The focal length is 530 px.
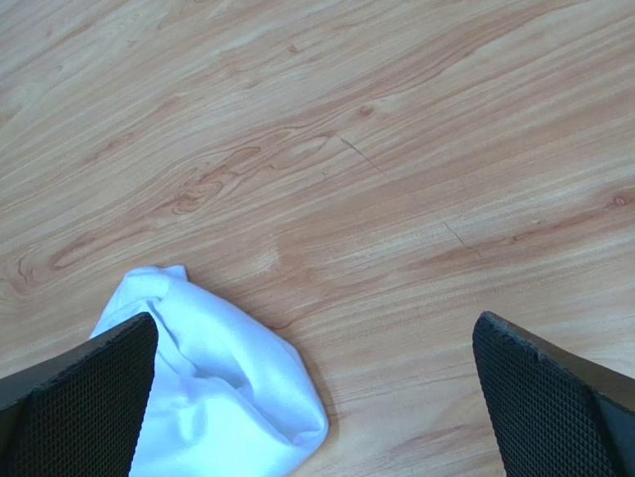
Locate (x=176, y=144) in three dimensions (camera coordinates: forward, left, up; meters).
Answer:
(0.414, 0.110, 0.073)

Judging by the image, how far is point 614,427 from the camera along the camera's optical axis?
0.259ft

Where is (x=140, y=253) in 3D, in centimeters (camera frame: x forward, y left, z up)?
(40.0, 13.3, -1.2)

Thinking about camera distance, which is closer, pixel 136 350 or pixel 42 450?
pixel 42 450

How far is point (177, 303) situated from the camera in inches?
13.31

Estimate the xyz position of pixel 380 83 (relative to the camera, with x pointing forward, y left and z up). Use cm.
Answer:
(35.0, -4.1, 10.1)

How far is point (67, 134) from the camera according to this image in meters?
0.475

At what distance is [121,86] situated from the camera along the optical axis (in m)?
0.459

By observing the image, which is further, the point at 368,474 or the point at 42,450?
the point at 368,474

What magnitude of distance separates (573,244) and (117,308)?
292mm

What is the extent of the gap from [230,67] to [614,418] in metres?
0.384

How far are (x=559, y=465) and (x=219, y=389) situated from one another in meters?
0.243

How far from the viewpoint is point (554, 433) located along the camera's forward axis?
9.9cm

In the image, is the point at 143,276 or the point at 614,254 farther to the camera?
the point at 143,276

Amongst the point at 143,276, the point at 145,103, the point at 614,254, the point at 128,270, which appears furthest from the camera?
the point at 145,103

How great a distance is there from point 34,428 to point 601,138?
0.291 metres

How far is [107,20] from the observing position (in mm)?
494

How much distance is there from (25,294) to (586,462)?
46.1 cm

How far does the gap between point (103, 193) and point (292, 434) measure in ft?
0.846

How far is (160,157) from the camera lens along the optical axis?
1.371 feet

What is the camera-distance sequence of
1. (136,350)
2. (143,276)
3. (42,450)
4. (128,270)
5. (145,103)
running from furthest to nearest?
(145,103) > (128,270) > (143,276) > (136,350) > (42,450)

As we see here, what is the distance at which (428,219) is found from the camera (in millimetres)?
310

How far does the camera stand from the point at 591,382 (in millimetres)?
92
